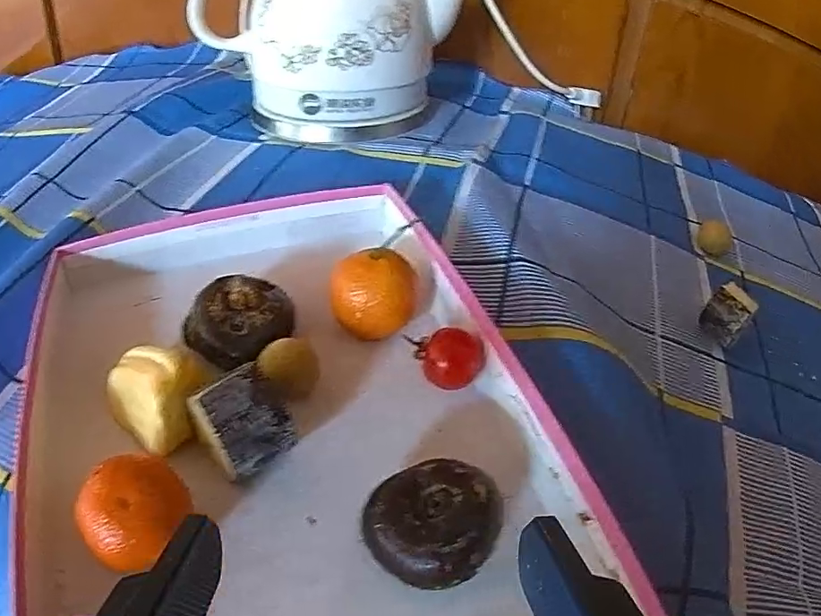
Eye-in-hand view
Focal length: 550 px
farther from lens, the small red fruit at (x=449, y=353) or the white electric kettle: white electric kettle
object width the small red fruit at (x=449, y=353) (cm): 2.7
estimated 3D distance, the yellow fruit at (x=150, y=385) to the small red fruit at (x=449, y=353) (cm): 11.7
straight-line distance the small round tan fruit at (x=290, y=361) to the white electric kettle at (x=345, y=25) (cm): 27.1
